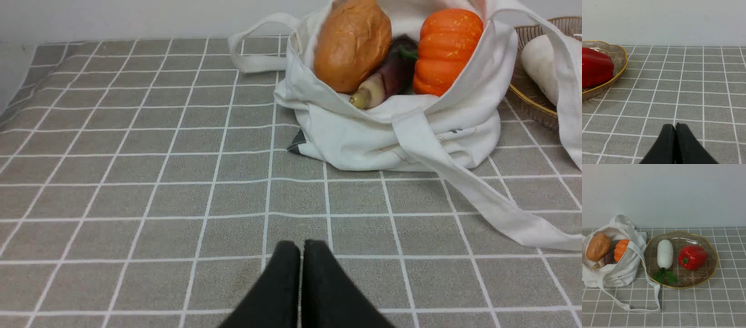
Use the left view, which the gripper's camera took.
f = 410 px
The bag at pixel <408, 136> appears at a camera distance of 299 mm.
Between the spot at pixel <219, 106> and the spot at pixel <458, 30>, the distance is 240 mm.
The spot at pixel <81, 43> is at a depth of 561 mm.
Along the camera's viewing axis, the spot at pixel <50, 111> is 435 mm out.
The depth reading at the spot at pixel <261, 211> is 322 mm.
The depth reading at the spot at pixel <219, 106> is 434 mm.
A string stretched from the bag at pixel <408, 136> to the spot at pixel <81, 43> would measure 477 mm.
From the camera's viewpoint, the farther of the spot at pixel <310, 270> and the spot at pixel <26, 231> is the spot at pixel <26, 231>.
